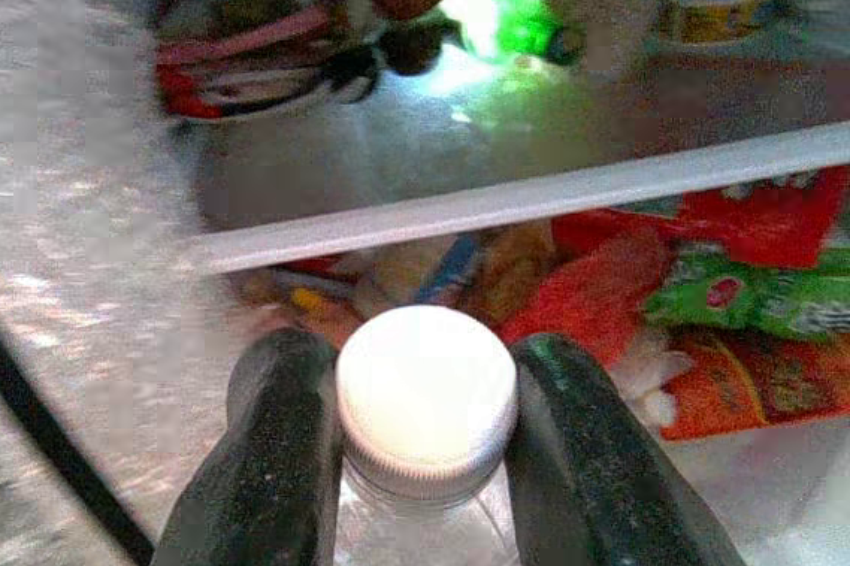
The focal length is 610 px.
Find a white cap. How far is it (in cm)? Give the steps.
Pixel: (426, 397)
Edge pixels: (427, 305), (427, 504)
Size in pixels = 504 - 305 = 199 px
True size: about 3.1 cm
Depth = focal length * true size / size in pixels = 610 * 3.1 / 199 = 9.5 cm
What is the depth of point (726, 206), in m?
0.378
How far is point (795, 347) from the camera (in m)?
0.414
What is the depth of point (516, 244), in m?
0.395
